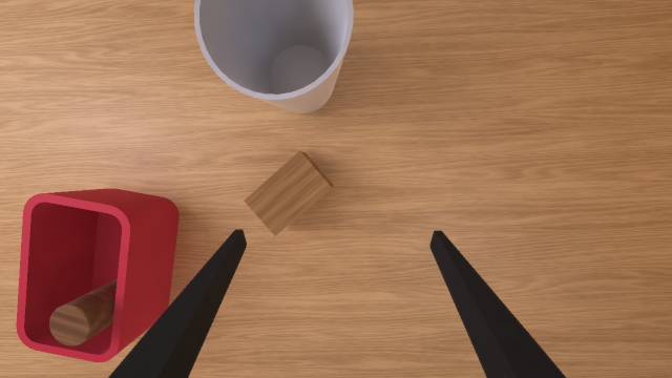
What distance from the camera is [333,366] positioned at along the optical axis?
0.23 meters

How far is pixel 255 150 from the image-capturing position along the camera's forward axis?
0.711 ft

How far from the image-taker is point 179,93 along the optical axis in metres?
0.21

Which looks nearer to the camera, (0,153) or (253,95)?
(253,95)

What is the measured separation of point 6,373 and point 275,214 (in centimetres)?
35.4

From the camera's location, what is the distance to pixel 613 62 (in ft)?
0.66

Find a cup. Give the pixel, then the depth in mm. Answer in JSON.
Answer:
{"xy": [276, 47], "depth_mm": 197}

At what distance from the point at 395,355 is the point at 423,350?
0.03m

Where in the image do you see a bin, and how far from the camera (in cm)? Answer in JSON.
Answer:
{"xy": [89, 261], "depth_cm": 22.4}

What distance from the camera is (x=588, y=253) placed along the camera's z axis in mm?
214

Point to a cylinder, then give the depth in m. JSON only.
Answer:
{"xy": [84, 316], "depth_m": 0.162}

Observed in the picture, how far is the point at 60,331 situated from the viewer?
0.16m

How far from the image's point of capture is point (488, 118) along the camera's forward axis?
0.680 feet

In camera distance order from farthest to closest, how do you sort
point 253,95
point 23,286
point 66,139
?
point 66,139 → point 23,286 → point 253,95

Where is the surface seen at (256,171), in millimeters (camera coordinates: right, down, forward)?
(-76, -17, 218)

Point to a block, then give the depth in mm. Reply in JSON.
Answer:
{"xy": [289, 192], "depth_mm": 185}

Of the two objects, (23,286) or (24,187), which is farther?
(24,187)

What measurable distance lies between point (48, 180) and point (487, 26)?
438mm

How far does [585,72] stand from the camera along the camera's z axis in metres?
0.20

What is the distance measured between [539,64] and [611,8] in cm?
7.3

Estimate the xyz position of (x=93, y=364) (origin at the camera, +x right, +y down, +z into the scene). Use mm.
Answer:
(-254, 185, 240)
